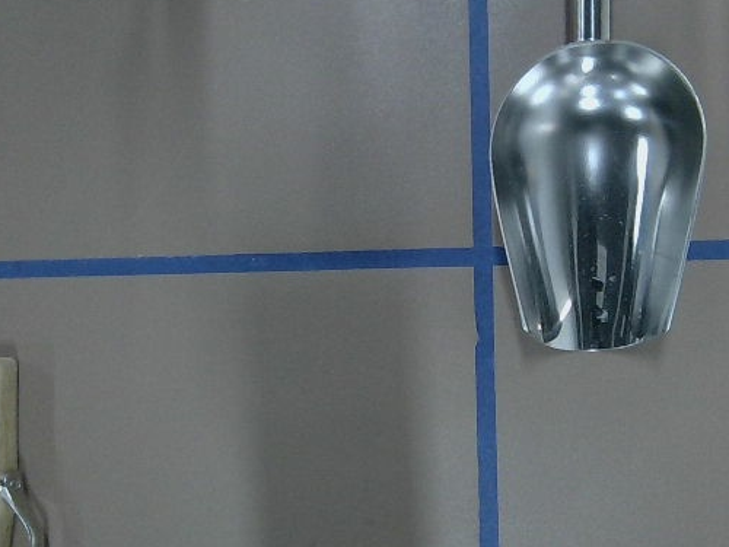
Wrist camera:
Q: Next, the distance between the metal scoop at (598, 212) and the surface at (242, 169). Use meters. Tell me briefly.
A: Looks like 0.188m.
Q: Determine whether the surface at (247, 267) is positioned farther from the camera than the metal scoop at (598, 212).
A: Yes.
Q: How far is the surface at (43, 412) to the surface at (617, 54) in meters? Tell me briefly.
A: Around 0.352m.
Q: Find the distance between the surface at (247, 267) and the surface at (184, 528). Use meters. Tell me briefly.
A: Looks like 0.145m.
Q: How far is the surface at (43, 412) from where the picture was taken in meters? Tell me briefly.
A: Somewhere near 0.387m.
